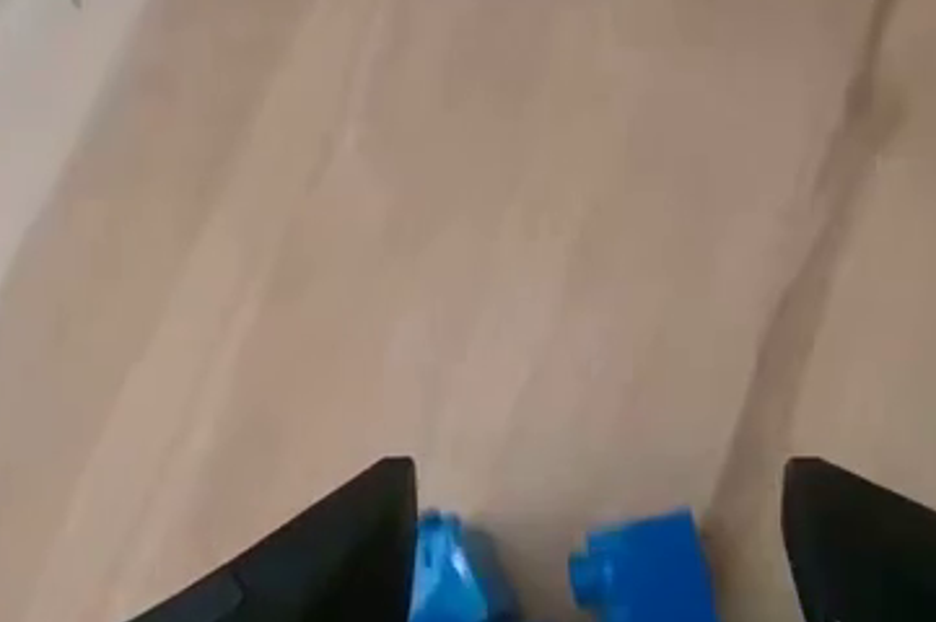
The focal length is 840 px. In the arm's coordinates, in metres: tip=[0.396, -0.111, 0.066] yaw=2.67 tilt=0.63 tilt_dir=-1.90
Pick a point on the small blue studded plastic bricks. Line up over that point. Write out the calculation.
Small blue studded plastic bricks: pixel (652, 610)
Where the gripper would land: (598, 531)
Error right in the image: about 0.009 m
Error up in the image: about -0.013 m
Image right, in the arm's axes = (cos(yaw), sin(yaw)) = (cos(2.67), sin(2.67)) = (-0.891, 0.454)
Image up, in the arm's axes = (-sin(yaw), cos(yaw)) = (-0.454, -0.891)
Move = error right * image right + error up * image up = 0.009 * (-0.891, 0.454) + (-0.013) * (-0.454, -0.891) = (-0.002, 0.016) m
New position = tip + move = (0.396, -0.111) + (-0.002, 0.016) = (0.394, -0.095) m
Length of the move = sqrt((-0.002)^2 + 0.016^2) = 0.016 m
Lined up already (within 0.02 m)? 0.016 < 0.02, so yes
